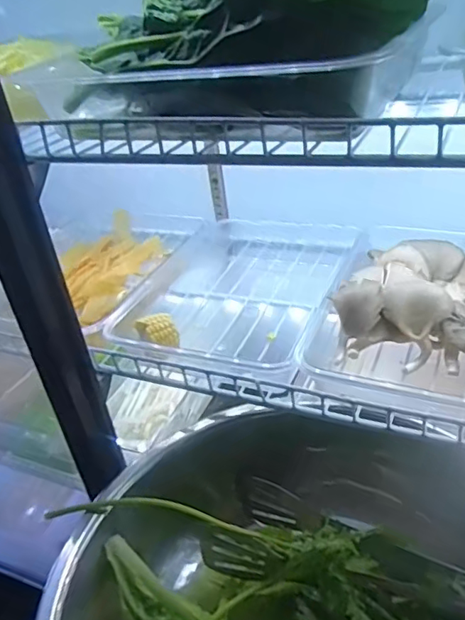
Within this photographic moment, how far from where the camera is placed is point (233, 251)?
74.7 cm

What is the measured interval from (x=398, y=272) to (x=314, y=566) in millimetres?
282

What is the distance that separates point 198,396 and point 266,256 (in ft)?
0.723

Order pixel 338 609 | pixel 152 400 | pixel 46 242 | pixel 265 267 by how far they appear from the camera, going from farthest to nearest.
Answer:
1. pixel 152 400
2. pixel 265 267
3. pixel 46 242
4. pixel 338 609

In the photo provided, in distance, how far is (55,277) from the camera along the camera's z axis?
0.495 m

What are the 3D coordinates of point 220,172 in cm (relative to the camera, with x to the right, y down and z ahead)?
(-1.7, -19.4, 76.0)

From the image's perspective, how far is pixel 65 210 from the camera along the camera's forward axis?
0.738 metres

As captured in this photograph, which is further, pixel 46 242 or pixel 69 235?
pixel 69 235

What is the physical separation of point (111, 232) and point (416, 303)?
497 mm

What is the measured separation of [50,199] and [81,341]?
0.846ft

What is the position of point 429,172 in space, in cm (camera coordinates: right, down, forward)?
(28.2, -19.7, 76.5)

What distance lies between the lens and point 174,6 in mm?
428

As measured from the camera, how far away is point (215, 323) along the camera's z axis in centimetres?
60.4

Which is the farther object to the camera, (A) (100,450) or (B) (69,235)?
(B) (69,235)

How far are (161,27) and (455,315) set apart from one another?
0.348 metres

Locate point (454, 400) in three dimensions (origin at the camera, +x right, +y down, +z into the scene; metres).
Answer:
(0.172, 0.070, 0.419)

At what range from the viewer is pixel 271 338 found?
56.7 centimetres

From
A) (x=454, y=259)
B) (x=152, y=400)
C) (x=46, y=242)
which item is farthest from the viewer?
(x=152, y=400)

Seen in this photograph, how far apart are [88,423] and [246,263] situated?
284mm

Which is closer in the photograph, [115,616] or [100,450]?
[115,616]

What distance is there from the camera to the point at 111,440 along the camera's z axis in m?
0.610

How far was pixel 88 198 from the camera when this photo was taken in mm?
759

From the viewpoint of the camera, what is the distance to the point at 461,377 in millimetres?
490
